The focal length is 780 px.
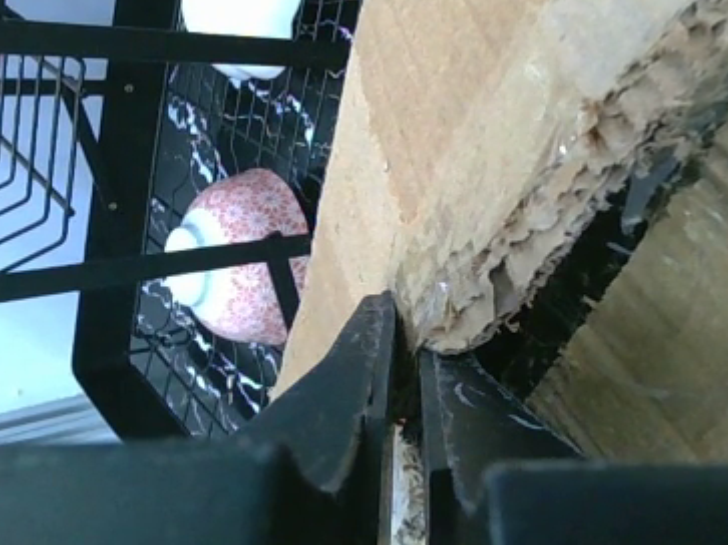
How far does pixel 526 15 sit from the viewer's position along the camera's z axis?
0.100 metres

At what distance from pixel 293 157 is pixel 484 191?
1.435 ft

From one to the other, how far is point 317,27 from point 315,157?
0.277ft

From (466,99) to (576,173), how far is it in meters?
0.028

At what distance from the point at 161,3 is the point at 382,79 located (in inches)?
18.85

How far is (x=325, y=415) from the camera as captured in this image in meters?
0.086

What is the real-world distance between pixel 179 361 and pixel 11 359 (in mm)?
162

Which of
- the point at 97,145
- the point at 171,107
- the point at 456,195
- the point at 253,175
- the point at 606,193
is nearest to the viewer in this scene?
the point at 606,193

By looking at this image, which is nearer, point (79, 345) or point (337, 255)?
point (337, 255)

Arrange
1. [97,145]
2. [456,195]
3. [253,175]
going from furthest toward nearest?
[97,145] > [253,175] > [456,195]

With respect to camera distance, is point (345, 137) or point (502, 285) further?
point (345, 137)

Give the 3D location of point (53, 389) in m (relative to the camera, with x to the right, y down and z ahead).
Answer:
(-0.294, 0.110, 0.778)

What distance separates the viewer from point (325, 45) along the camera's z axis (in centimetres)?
34.5

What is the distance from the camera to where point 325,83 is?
19.76 inches

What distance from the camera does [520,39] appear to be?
101 millimetres

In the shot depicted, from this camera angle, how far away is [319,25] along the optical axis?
492 millimetres

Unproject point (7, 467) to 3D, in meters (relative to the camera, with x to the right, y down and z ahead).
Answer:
(-0.016, 0.009, 0.037)

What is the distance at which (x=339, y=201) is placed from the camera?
17.0 cm

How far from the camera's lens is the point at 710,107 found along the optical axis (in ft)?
0.271

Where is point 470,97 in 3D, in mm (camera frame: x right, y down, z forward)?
(16, -26, 113)

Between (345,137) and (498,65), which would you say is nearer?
(498,65)

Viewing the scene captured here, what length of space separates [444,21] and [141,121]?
1.740ft

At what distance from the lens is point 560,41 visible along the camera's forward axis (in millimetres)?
94
